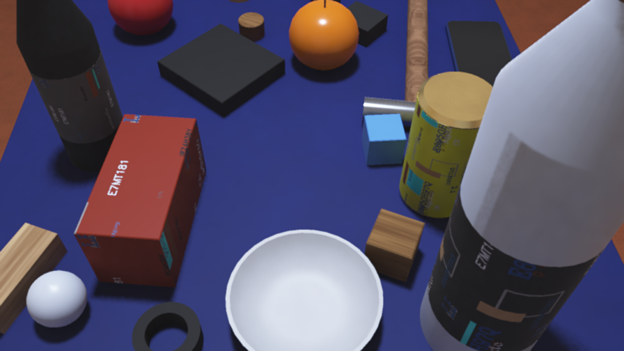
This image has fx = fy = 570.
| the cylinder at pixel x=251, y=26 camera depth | 67.2 centimeters |
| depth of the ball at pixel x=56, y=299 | 42.0 centimeters |
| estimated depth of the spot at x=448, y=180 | 47.5 centimeters |
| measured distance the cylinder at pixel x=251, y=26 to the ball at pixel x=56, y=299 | 38.5 centimeters |
